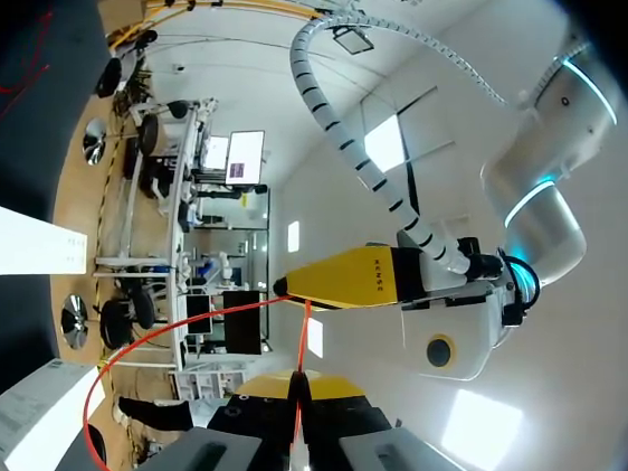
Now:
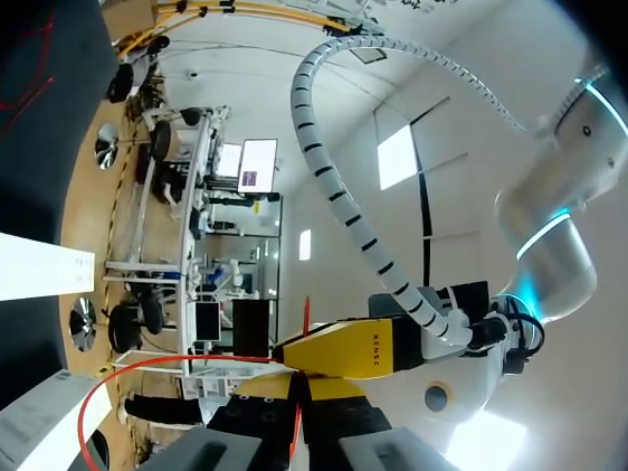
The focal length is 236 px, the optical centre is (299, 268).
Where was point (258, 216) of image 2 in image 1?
[246, 209]
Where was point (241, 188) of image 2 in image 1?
[229, 180]
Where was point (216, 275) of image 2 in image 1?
[205, 269]
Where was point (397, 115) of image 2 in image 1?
[384, 105]
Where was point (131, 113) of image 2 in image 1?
[118, 108]
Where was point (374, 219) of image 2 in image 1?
[362, 208]
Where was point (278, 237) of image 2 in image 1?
[266, 230]
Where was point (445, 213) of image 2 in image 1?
[433, 200]
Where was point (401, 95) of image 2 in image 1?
[389, 85]
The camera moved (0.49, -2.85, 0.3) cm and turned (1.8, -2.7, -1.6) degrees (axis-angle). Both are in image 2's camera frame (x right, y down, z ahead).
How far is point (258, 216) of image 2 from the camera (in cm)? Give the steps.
In image 1: (246, 209)
Lens distortion: small
Without the rotation = (246, 209) rotated by (-1.8, 2.7, 1.6) degrees = (259, 216)
Disparity in x = 259 - 258 = 1 px, too small to triangulate
Estimated depth ~ 580.0 cm
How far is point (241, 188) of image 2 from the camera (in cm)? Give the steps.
In image 1: (229, 180)
Lens distortion: too large to triangulate
Estimated depth ~ 222.1 cm
